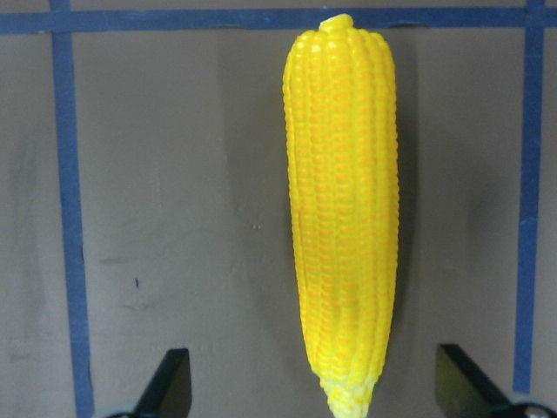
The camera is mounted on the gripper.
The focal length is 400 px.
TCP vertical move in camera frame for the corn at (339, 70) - Up
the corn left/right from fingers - Right 11 millimetres
